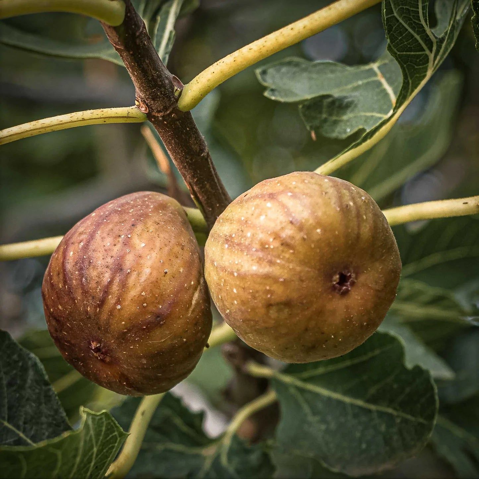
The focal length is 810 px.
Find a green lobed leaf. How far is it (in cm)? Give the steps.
Pixel: (335, 92)
Endpoints: (259, 80), (395, 97)
Apparent size = √((395 - 259)² + (97 - 80)²) = 137 px
Real size ≈ 4.2 cm
Distance from the camera = focal length × real size / apparent size = 810 × 4.2 / 137 = 24.8 cm
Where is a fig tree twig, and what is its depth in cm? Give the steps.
Pixel: (164, 166)
Endpoints: (143, 125), (184, 204)
Apparent size = √((184 - 143)² + (204 - 125)²) = 89 px
Real size ≈ 2.9 cm
Distance from the camera = focal length × real size / apparent size = 810 × 2.9 / 89 = 26.4 cm
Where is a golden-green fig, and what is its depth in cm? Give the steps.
Pixel: (129, 295)
Endpoints: (128, 194), (131, 394)
Apparent size = √((131 - 128)² + (394 - 194)²) = 200 px
Real size ≈ 4.7 cm
Distance from the camera = focal length × real size / apparent size = 810 × 4.7 / 200 = 19.0 cm
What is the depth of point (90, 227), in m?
0.194
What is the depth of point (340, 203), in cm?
17.9
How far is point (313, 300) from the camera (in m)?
0.177
